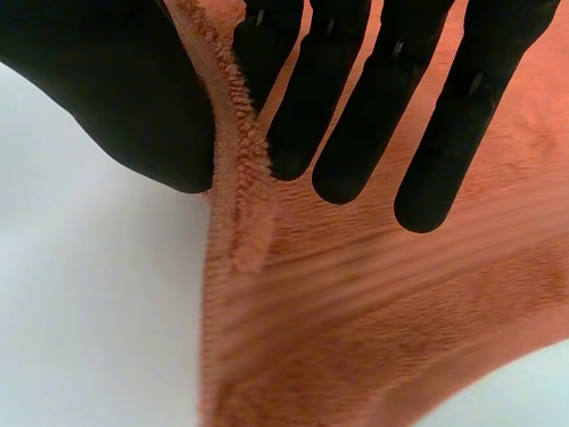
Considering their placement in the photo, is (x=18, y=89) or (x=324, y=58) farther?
(x=18, y=89)

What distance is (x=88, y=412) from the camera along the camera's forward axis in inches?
7.96

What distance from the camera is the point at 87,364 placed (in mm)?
203

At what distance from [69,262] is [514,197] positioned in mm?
210

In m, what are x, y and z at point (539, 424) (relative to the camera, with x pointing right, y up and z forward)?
(0.127, -0.105, 0.221)

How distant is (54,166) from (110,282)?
0.197 ft

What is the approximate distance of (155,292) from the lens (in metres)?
0.207

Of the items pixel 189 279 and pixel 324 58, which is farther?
pixel 189 279

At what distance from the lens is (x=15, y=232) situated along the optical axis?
8.01 inches

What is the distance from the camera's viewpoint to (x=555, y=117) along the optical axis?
0.724 feet

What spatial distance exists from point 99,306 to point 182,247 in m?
0.047

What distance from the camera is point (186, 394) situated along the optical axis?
8.10 inches

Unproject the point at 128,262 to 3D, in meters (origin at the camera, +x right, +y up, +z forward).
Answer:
(-0.072, -0.023, 0.207)

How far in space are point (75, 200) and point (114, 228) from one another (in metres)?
0.022

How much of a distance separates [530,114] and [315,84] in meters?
0.140

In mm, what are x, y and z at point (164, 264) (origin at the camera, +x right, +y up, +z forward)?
(-56, -24, 208)

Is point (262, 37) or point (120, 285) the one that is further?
point (120, 285)

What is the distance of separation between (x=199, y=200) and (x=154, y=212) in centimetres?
2.2

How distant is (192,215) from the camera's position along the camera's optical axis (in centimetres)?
21.0

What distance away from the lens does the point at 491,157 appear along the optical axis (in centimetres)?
21.2

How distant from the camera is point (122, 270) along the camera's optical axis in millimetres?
206
